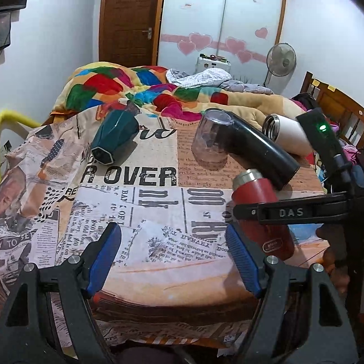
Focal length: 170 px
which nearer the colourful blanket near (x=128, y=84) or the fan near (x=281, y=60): The colourful blanket
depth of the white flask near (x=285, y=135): 328 mm
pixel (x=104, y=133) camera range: 257 mm
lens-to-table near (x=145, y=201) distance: 248 mm
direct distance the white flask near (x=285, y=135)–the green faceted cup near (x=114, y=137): 353 mm
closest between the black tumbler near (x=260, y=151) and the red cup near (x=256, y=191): The red cup
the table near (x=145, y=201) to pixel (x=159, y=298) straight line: 137 mm
